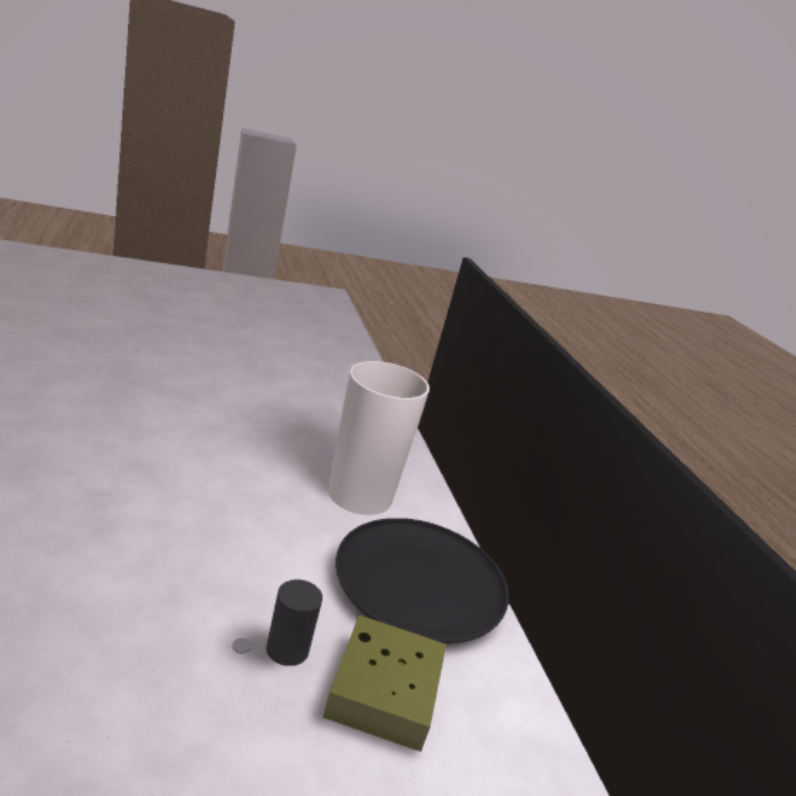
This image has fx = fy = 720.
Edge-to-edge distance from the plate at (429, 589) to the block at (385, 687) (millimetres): 12 millimeters
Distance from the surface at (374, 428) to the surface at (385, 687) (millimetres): 350 millimeters
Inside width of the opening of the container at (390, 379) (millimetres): 106 millimeters
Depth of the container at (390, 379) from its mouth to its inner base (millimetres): 190 millimeters
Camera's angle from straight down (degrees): 65 deg
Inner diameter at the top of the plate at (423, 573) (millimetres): 220 millimeters
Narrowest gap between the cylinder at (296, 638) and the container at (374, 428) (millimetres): 252 millimeters
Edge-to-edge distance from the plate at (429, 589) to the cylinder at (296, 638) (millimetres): 72 millimeters
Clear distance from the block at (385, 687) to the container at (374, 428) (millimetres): 238 millimeters
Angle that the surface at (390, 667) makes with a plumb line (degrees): 89 deg
